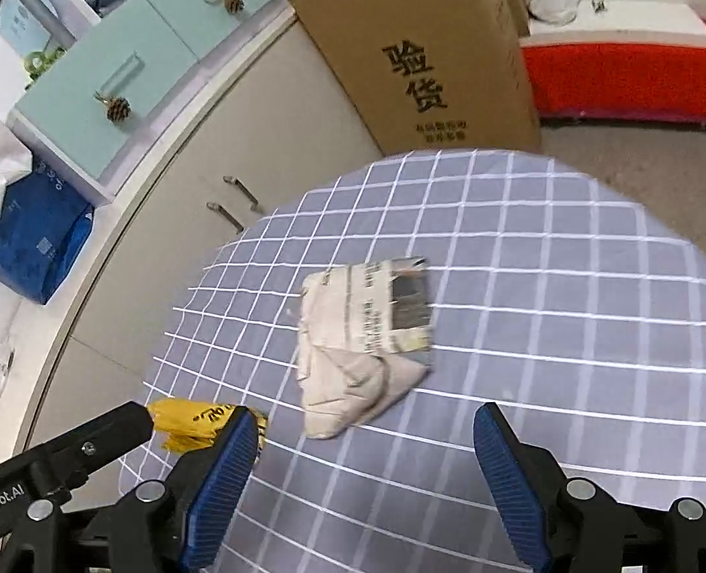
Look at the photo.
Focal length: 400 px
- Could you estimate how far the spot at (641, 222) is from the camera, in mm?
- Depth: 243 mm.
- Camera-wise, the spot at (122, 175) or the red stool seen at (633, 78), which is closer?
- Should be the spot at (122, 175).
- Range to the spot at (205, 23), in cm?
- Somewhere near 75 cm.
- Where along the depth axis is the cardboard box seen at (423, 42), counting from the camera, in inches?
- It's roughly 32 in from the lens.
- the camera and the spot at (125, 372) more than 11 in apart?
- Yes
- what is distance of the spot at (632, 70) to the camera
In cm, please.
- I'd say 88 cm.
